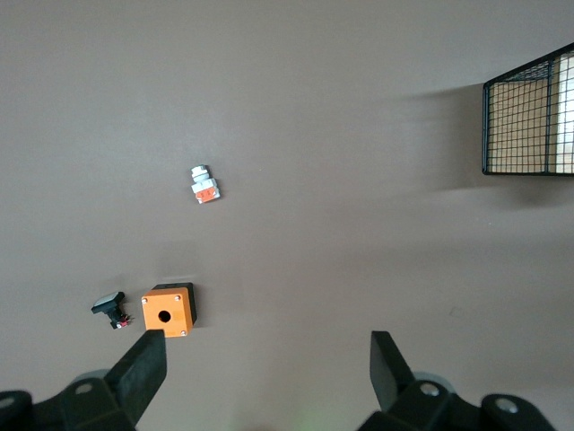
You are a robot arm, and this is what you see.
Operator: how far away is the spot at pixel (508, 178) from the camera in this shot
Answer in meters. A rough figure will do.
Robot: 0.62
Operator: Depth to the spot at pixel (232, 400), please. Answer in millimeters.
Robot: 682
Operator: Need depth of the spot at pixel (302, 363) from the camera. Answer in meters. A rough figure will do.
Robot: 0.67
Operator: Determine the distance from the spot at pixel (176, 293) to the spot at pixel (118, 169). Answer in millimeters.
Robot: 245
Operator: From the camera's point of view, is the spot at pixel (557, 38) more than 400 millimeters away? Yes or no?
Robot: Yes.
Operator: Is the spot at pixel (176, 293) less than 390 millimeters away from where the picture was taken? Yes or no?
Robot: No.
